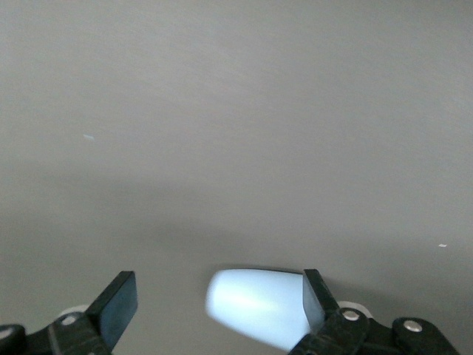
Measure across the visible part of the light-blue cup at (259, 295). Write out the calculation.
Real size ≈ 7.1 cm
Edge pixels: (255, 339), (262, 270)
Size in pixels = sqrt((262 - 255)^2 + (339 - 270)^2) = 69 px
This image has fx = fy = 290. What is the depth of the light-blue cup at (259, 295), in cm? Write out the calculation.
Distance = focal length * real size / size in pixels = 290 * 7.1 / 69 = 29.8 cm
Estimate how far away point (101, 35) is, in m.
0.367
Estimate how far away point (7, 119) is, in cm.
41.9
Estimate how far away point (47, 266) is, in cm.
43.4
